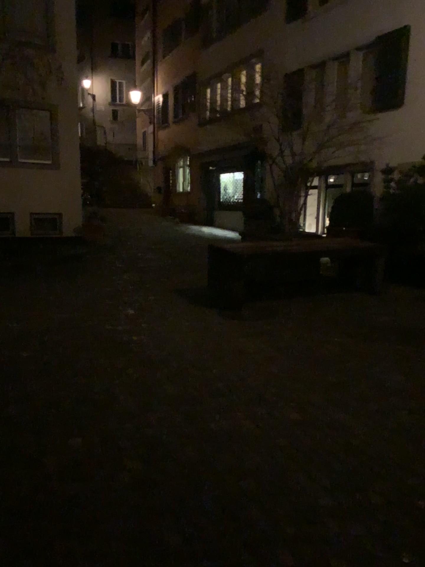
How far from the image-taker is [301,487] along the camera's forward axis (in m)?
2.39

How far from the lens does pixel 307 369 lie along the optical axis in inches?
159

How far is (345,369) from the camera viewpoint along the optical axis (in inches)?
160

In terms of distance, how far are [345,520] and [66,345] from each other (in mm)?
2936

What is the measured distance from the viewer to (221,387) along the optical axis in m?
3.57

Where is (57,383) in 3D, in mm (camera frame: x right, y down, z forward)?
(-1153, 792, 3496)

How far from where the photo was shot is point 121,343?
4438 mm

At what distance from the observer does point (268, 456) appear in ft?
8.72

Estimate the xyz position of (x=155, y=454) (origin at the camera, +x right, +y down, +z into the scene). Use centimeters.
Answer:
(-32, 99, 263)

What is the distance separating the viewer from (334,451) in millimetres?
2754

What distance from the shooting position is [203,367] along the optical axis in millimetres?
3953

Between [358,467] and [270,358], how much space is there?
1.71 metres

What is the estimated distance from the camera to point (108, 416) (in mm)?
3037

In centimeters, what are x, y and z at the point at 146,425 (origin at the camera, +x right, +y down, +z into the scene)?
(-41, 93, 295)
